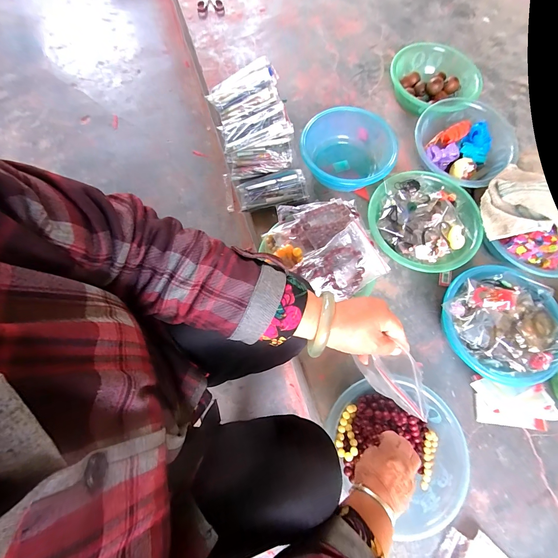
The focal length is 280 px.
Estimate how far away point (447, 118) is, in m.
0.659
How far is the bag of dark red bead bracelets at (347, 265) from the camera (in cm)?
51.8
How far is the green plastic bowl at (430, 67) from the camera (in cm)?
76.4
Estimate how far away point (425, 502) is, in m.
0.457
